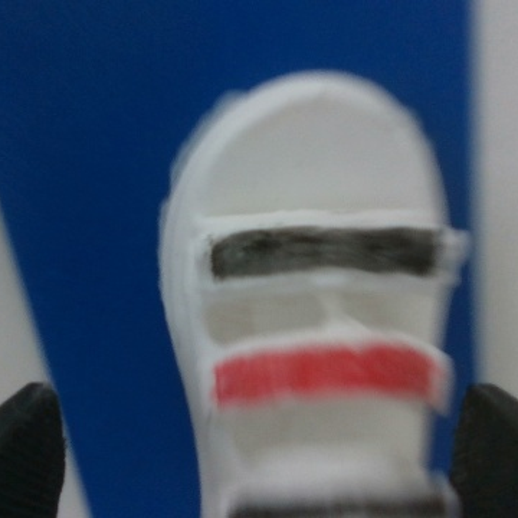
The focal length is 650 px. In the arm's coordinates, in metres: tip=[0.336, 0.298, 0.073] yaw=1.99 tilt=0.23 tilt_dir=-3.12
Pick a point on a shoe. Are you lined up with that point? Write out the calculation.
Shoe: at (318, 289)
Going straight down, the gripper lands at: (247, 394)
Offset right in the image ≈ 0.017 m
Offset up in the image ≈ 0.020 m
Image right, in the arm's axes = (cos(yaw), sin(yaw)) = (cos(1.99), sin(1.99)) = (-0.407, 0.913)
Image up, in the arm's axes = (-sin(yaw), cos(yaw)) = (-0.913, -0.407)
Move = offset right * image right + offset up * image up = 0.017 * (-0.407, 0.913) + 0.020 * (-0.913, -0.407) = (-0.025, 0.007) m
Target = tip + move = (0.336, 0.298) + (-0.025, 0.007) = (0.311, 0.305) m
Length of the move = sqrt((-0.025)^2 + 0.007^2) = 0.026 m
Lined up (within 0.02 m)? 0.026 >= 0.02, so no
